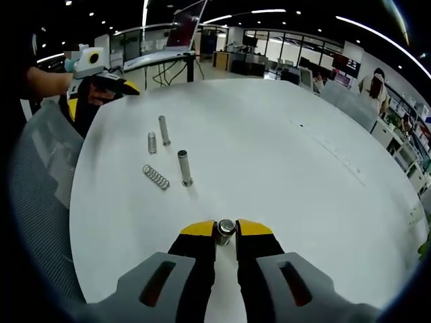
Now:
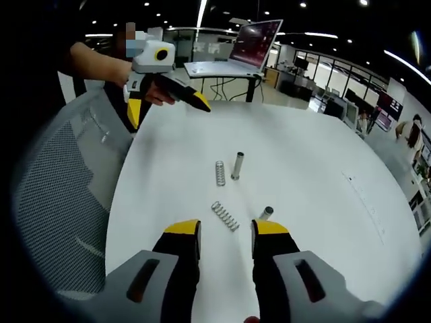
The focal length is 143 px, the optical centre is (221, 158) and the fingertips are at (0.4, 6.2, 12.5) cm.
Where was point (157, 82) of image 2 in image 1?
[94, 83]
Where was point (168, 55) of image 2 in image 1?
[99, 57]
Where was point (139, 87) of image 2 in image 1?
[77, 90]
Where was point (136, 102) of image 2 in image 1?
[73, 101]
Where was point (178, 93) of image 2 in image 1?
[113, 88]
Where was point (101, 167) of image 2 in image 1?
[60, 171]
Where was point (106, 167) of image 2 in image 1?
[63, 171]
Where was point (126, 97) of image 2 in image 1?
[68, 101]
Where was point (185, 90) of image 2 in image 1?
[118, 83]
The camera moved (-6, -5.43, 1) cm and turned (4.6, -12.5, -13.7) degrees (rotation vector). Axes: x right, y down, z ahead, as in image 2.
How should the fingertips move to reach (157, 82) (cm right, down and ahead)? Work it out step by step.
Match in image 1: (94, 83)
Lens distortion: too large to triangulate
Estimated depth: about 23.0 cm
Right of the camera: about -12.5 cm
Down from the camera: about -14.9 cm
Offset = (right, down, depth) - fingertips = (-12.5, -14.9, 23.0) - (0.4, 6.2, 12.5) = (-12.9, -21.1, 10.5) cm
Is that point where the fingertips would close? no
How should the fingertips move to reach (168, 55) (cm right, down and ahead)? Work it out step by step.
Match in image 1: (99, 57)
Lens distortion: too large to triangulate
Estimated depth: about 18.2 cm
Right of the camera: about -8.9 cm
Down from the camera: about -17.4 cm
Offset = (right, down, depth) - fingertips = (-8.9, -17.4, 18.2) - (0.4, 6.2, 12.5) = (-9.3, -23.6, 5.7) cm
Is that point where the fingertips would close? no
